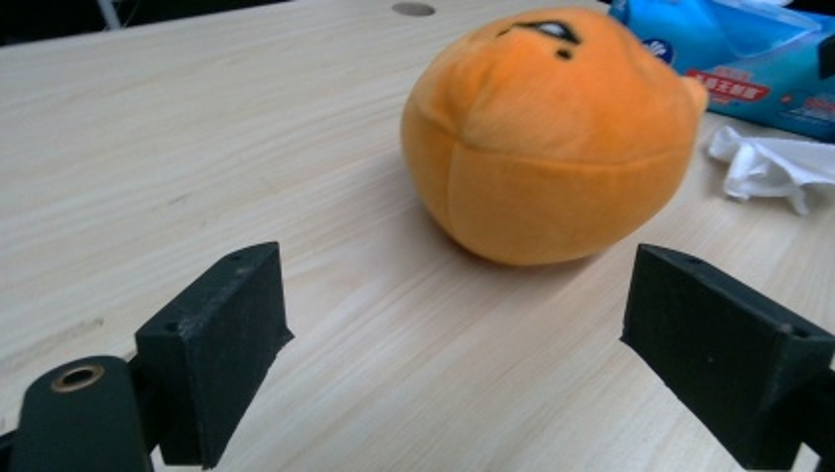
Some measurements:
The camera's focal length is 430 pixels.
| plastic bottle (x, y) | plastic bottle not found |
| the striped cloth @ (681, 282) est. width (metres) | not visible |
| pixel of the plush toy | (552, 128) |
